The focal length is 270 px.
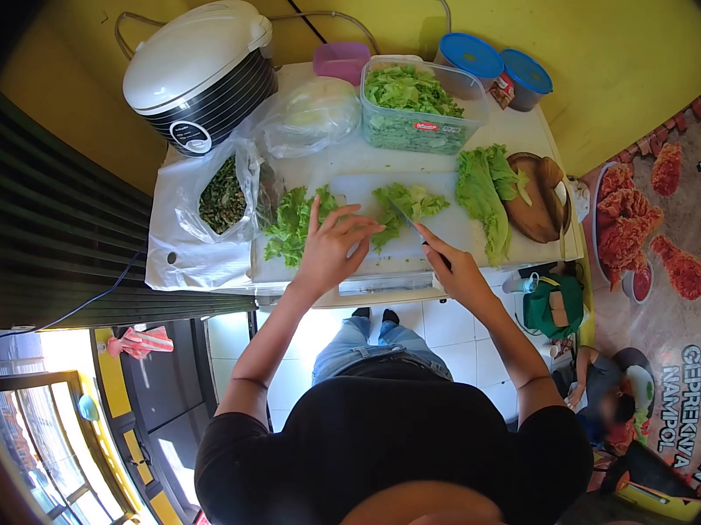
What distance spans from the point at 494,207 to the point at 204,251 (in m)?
0.520

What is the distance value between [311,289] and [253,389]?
0.567ft

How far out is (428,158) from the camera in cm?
45.6

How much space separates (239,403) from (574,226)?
708mm

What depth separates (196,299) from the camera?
2.488 feet

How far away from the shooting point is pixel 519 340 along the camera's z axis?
32.9 cm

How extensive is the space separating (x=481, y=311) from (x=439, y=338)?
103.9cm

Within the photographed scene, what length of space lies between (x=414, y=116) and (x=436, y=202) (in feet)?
0.486

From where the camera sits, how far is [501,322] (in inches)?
13.11

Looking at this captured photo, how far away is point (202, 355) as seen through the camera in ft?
3.862

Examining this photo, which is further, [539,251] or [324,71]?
[324,71]

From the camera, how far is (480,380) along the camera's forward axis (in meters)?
1.255

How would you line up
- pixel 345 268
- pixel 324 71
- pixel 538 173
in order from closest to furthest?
pixel 345 268
pixel 538 173
pixel 324 71

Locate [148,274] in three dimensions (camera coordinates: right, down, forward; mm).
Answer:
(-396, 24, 416)

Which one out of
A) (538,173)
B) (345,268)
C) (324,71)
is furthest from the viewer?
(324,71)

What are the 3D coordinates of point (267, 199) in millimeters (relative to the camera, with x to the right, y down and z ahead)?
(-132, -99, 404)

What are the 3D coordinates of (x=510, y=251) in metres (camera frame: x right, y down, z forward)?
(0.291, -0.019, 0.430)

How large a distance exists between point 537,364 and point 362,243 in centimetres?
33.5

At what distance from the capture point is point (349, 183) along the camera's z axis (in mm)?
449

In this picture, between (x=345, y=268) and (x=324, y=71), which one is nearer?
(x=345, y=268)

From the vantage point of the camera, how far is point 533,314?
1207mm

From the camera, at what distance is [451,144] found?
41.6cm
